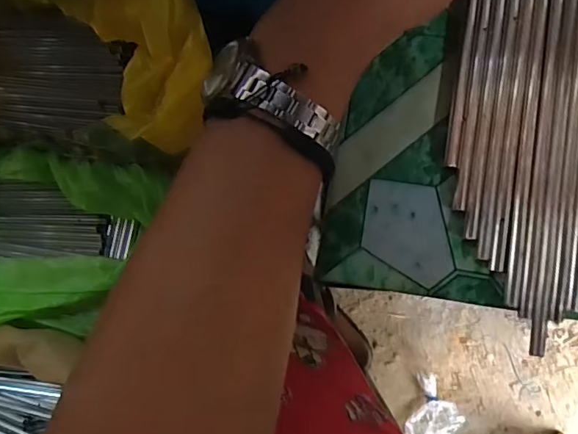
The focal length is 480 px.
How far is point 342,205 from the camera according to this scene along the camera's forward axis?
24.5 cm

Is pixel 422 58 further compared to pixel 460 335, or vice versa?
pixel 460 335

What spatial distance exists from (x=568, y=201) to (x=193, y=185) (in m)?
0.173

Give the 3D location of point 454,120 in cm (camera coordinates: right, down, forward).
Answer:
(8.1, -4.7, 23.9)

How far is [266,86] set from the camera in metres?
0.184

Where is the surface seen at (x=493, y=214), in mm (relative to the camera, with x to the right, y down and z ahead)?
(97, -2, 233)

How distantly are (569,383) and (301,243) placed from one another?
30.11 inches

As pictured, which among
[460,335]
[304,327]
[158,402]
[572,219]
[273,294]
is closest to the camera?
[158,402]

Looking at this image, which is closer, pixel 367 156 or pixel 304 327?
pixel 367 156

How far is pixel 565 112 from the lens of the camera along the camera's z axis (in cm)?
23.4

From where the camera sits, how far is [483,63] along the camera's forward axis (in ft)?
0.786

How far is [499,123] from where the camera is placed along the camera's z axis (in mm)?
237

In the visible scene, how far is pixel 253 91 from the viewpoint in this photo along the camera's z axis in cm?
18.5

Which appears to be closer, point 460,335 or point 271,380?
point 271,380

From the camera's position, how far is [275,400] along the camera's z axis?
0.700 feet

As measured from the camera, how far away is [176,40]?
0.384 m

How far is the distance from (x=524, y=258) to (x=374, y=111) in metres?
0.100

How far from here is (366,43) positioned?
19.5 cm

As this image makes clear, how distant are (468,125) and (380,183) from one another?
0.051 meters

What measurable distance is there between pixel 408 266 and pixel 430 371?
0.637 m

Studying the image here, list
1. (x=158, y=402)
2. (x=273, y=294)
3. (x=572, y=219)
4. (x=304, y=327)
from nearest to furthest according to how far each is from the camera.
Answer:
(x=158, y=402) < (x=273, y=294) < (x=572, y=219) < (x=304, y=327)

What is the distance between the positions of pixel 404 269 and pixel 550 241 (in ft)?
0.220

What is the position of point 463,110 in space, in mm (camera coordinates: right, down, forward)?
(85, -52, 239)
